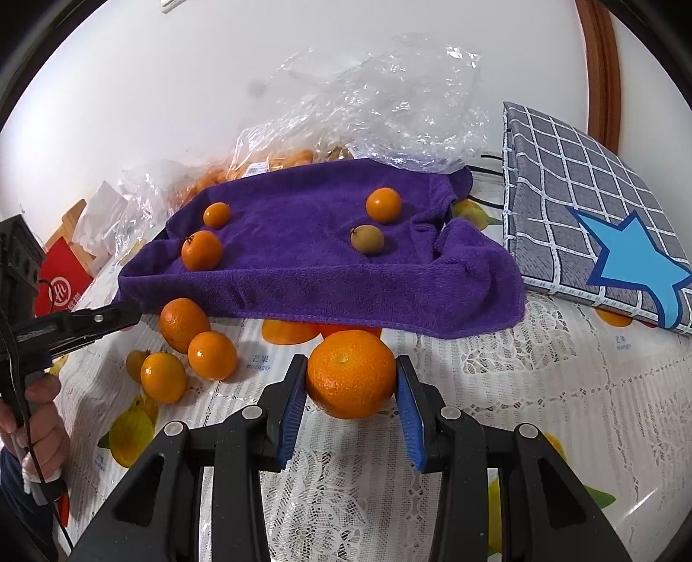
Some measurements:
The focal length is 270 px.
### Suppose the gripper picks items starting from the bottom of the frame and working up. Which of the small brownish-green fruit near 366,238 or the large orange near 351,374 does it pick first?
The large orange

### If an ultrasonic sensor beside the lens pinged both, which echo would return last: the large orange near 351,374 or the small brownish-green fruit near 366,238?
The small brownish-green fruit

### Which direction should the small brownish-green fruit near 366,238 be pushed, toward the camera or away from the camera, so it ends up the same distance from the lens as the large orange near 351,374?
Toward the camera

